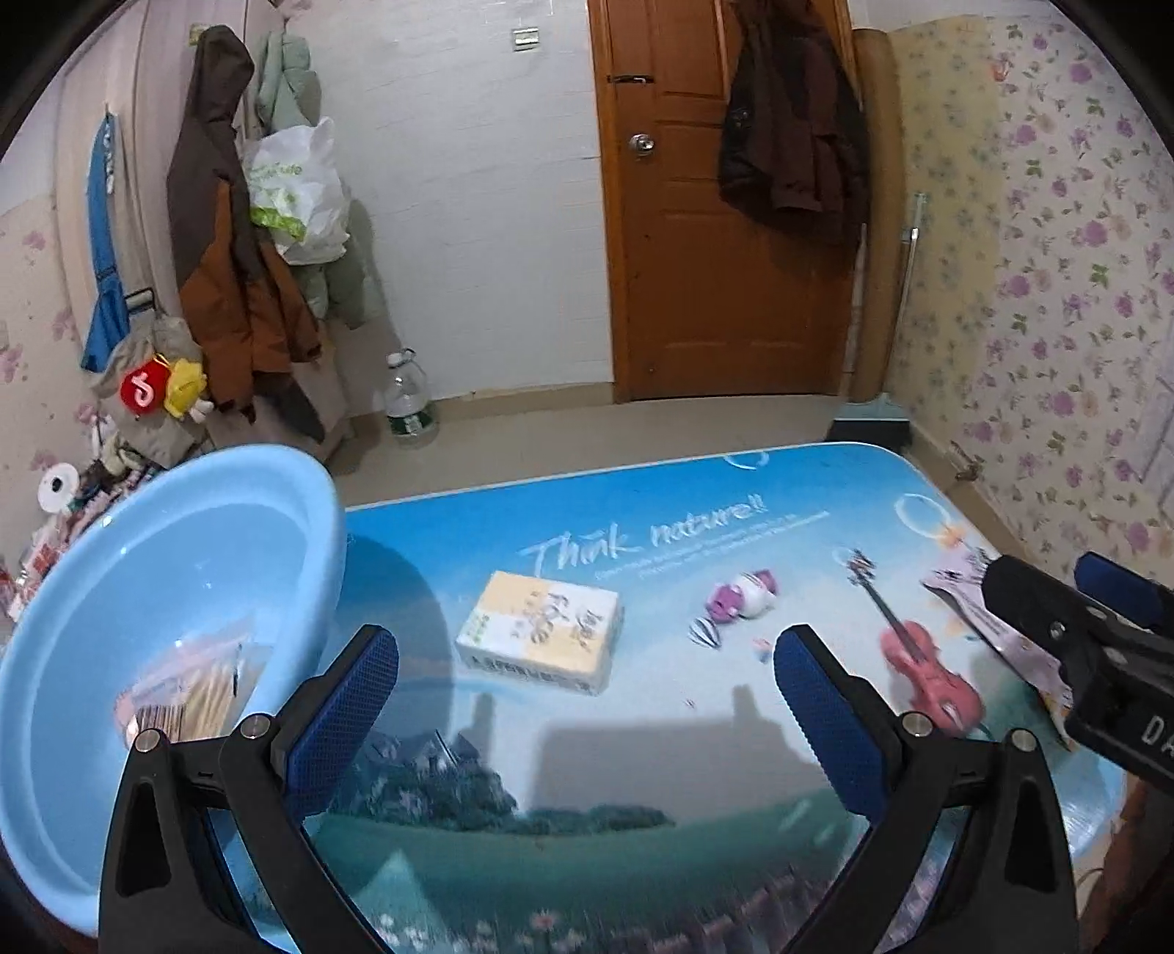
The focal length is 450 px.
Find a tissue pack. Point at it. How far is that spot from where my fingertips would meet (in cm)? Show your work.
Where the fingertips would meet: at (585, 614), depth ≈ 13.1 cm
Tissue pack: at (540, 632), depth ≈ 18.6 cm
Forward = object depth − fingertip depth = 18.6 − 13.1 = 5.5 cm
Right of the fingertips ≈ -1.9 cm
Down from the fingertips ≈ 2.3 cm
Distance = √(forward² + right² + down²) = √(5.5² + (-1.9)² + 2.3²) = 6.3 cm
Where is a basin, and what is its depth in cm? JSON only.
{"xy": [221, 529], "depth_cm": 19.6}
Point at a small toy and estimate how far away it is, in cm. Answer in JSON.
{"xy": [742, 593], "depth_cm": 20.2}
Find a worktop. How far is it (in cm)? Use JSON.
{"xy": [661, 742], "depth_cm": 16.3}
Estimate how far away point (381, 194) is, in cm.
107.9
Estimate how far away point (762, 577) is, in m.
0.21
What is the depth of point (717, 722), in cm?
16.7
